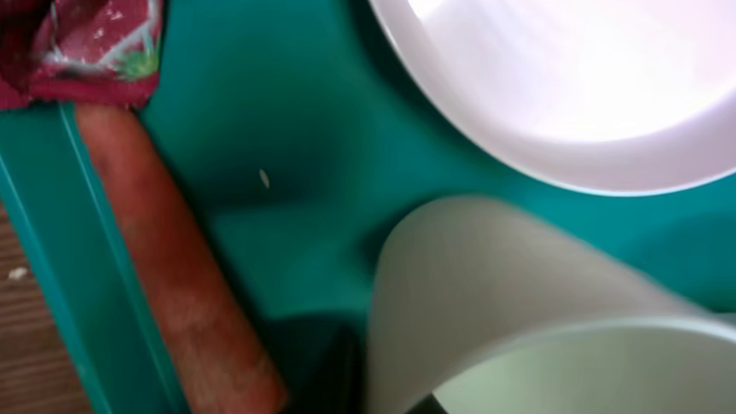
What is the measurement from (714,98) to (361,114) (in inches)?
5.01

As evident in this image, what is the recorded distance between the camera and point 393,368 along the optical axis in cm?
7.0

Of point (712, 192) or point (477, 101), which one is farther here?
point (712, 192)

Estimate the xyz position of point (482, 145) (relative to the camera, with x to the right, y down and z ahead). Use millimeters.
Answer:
(34, -19, 119)

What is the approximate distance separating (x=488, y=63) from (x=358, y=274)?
8.6 centimetres

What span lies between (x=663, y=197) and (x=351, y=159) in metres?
0.12

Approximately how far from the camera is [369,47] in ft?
0.42

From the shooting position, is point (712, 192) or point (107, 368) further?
point (712, 192)

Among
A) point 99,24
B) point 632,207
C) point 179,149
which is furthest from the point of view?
point 632,207

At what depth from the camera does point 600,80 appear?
5.34 inches

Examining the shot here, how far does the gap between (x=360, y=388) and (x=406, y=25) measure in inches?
3.86

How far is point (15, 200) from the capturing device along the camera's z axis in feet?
0.37

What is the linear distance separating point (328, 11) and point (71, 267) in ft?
0.38

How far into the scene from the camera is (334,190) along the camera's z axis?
5.37 inches

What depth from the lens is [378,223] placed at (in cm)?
14.1

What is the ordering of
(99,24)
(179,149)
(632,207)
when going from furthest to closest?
(632,207), (179,149), (99,24)

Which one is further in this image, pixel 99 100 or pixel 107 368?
pixel 107 368

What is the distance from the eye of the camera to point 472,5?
0.12m

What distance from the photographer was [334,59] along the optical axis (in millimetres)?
127

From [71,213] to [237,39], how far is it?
0.08m

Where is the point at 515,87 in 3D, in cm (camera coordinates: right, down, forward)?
(5.0, -4.0, 13.3)

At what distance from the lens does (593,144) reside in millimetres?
139

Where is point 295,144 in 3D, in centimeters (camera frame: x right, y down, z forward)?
(-2.4, -2.1, 13.1)
